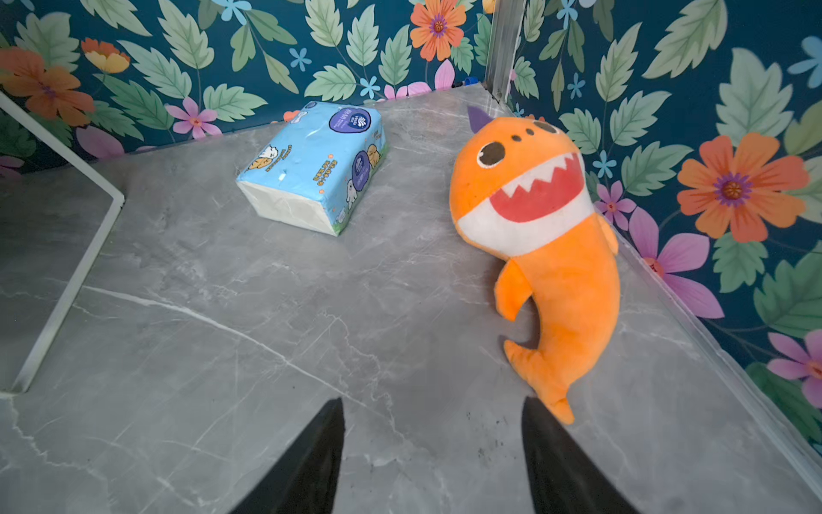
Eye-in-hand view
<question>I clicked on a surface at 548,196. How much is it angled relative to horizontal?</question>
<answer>30°.</answer>
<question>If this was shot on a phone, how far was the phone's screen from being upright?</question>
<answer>56°.</answer>
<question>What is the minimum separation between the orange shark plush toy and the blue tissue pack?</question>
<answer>4 inches.</answer>
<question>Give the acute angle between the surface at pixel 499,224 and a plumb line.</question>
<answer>25°.</answer>
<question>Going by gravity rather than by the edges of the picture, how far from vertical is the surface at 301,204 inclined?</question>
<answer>3°.</answer>
